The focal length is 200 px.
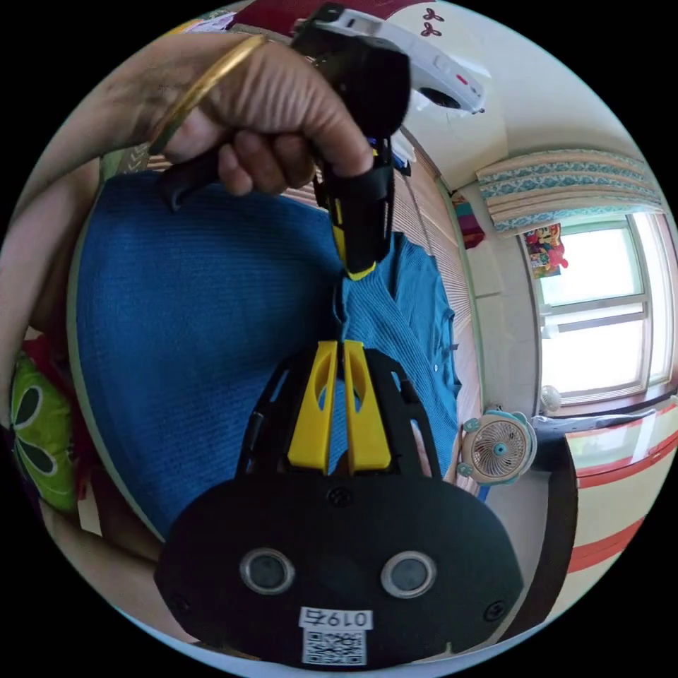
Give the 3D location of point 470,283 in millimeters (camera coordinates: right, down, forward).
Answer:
(990, -460, 1309)

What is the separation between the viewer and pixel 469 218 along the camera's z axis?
1.324 meters

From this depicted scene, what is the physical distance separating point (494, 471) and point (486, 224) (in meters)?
1.796

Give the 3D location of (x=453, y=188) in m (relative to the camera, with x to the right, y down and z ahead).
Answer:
(0.993, -1.381, 1.283)

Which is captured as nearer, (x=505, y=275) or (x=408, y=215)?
(x=408, y=215)

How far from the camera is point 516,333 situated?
1.300 meters

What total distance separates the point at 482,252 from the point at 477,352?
0.857 metres

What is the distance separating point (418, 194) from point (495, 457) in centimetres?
121.1

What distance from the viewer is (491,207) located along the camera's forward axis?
1078 mm

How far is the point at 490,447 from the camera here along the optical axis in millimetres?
641

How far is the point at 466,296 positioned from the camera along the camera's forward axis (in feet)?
3.689

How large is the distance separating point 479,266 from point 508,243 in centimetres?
34.3

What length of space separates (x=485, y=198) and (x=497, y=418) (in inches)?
63.69

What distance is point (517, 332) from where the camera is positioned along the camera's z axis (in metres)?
1.295

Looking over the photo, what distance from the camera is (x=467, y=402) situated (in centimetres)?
95.1

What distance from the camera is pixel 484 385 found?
1544mm

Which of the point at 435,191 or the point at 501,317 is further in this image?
the point at 501,317

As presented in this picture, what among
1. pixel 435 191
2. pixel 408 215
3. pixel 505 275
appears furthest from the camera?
pixel 505 275

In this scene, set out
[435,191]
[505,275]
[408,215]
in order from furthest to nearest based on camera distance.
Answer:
1. [505,275]
2. [435,191]
3. [408,215]

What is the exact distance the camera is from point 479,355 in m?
1.374

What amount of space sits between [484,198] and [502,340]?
120.3 centimetres

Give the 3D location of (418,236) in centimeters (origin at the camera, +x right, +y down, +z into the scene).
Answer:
(26.8, -37.3, 60.6)
